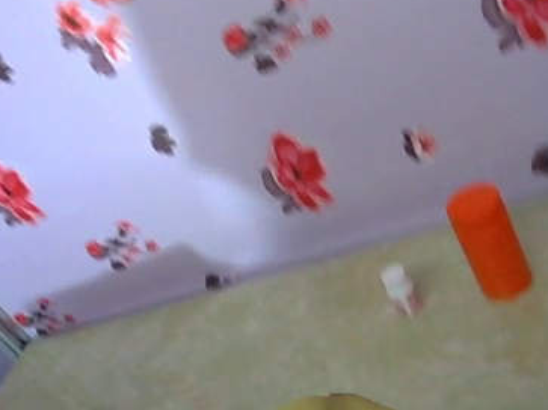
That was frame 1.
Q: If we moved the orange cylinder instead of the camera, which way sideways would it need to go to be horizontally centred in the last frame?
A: left
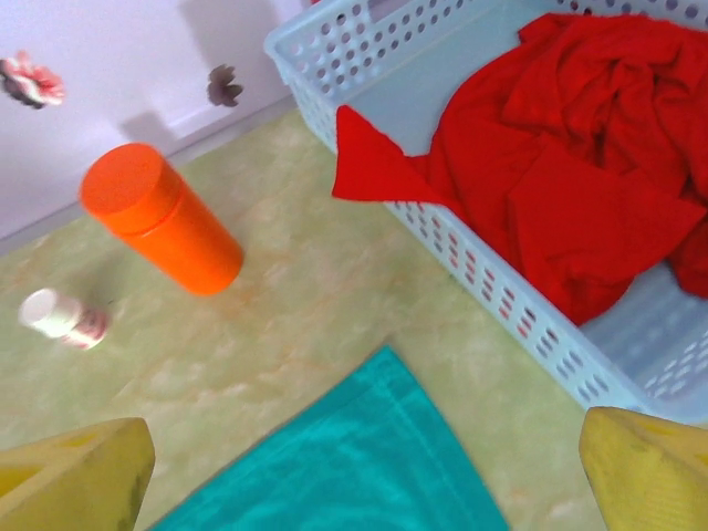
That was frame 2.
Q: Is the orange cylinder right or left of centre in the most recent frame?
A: left
